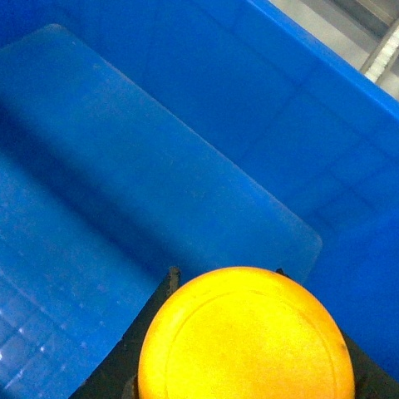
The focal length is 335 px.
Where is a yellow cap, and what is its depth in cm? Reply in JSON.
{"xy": [248, 336], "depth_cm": 6.5}
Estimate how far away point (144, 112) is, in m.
0.362
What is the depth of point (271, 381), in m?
0.061
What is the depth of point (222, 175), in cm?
35.7
